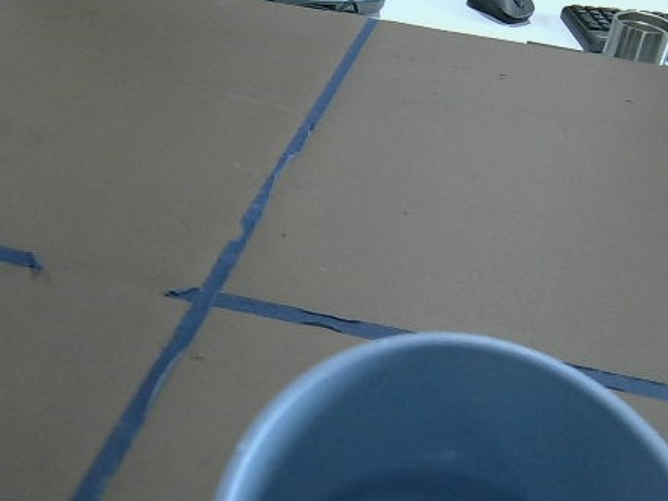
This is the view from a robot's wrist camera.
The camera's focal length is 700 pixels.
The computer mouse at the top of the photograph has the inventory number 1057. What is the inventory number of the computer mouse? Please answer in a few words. 1057
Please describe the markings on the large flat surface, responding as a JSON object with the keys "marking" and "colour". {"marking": "strips of tape forming intersecting lines", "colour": "blue"}
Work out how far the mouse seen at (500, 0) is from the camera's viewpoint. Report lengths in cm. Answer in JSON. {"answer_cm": 95.7}
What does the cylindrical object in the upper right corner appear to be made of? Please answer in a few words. Shiny metal
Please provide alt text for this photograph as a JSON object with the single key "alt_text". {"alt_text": "A brown surface marked with strips of blue tape, with a rounded blue object in the foreground and a computer mouse, part of a keyboard and a shiny metallic cylinder at the far edge."}
